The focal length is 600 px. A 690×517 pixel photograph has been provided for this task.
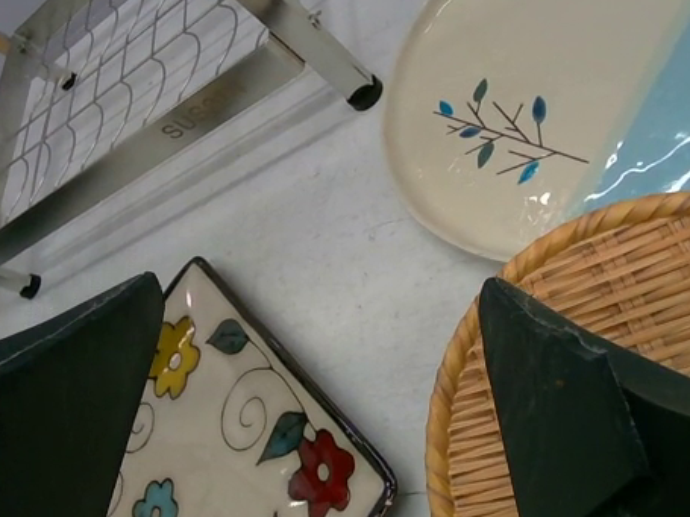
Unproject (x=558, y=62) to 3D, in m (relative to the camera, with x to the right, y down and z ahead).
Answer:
(0.101, -0.092, 0.274)

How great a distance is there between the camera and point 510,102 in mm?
284

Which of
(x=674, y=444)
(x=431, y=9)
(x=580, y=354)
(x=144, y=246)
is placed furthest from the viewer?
(x=144, y=246)

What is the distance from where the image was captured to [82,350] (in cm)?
10.6

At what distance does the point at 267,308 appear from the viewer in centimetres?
35.1

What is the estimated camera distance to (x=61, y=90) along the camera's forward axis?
68.1 centimetres

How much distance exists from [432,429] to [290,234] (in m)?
0.164

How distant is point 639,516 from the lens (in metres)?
0.073

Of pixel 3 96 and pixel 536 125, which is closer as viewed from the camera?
pixel 536 125

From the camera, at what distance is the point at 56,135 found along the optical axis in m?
0.641

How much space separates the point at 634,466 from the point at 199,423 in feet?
0.979

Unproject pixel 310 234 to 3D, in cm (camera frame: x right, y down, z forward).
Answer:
(-2.1, -1.5, 35.1)

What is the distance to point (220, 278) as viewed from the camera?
36.0cm

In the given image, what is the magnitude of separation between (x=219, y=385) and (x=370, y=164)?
152 mm

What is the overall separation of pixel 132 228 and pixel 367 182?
0.234m

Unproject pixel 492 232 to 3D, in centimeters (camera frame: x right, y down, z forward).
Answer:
(6.7, -1.2, 26.8)

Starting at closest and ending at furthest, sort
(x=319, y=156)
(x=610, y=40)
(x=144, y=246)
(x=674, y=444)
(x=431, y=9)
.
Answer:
(x=674, y=444), (x=610, y=40), (x=431, y=9), (x=319, y=156), (x=144, y=246)

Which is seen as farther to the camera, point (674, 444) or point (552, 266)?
point (552, 266)

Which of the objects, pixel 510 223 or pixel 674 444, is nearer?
pixel 674 444

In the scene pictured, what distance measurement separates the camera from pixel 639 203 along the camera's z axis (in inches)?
8.35

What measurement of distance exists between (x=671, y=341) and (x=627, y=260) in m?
0.032

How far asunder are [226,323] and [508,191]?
6.93 inches

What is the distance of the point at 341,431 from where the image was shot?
0.889 ft
